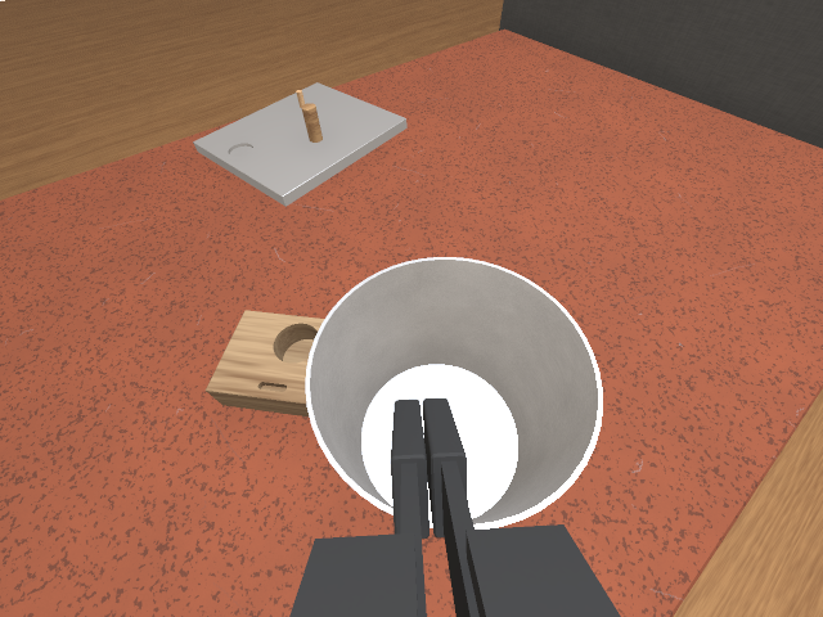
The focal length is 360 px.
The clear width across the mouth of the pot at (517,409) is 0.115 metres.
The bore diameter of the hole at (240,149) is 0.027 metres.
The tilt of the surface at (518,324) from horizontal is 85 deg.
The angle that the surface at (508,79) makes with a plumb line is 90 deg.
